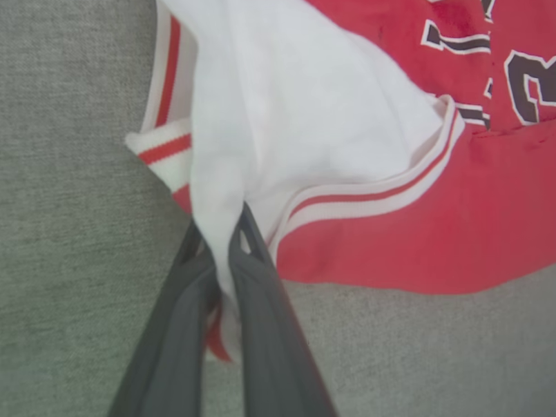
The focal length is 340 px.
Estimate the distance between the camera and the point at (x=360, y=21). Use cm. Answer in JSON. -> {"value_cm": 15.1}
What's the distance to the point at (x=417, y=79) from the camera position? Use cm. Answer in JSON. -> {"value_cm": 16.1}
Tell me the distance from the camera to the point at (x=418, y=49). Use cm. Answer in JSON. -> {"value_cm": 16.1}
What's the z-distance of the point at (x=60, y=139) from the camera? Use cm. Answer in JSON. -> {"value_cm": 11.0}
